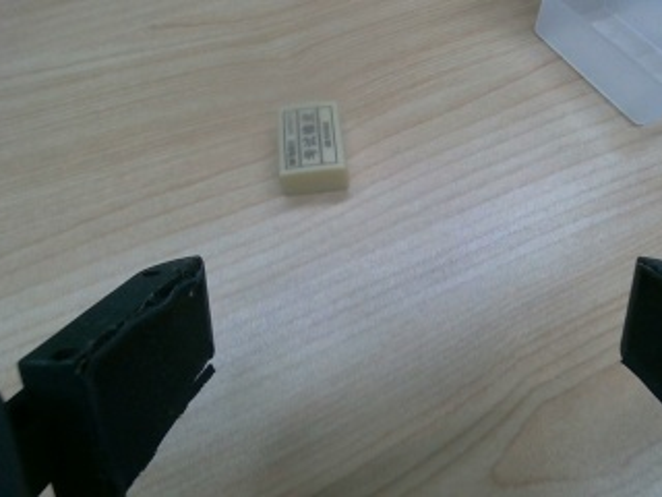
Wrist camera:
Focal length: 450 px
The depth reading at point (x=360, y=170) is 16.4 cm.
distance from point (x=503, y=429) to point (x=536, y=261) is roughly 5.4 cm
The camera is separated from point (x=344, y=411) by 12.4 cm.
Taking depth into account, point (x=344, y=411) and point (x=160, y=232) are 8.6 cm apart.
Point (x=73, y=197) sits 16.8 cm from the camera.
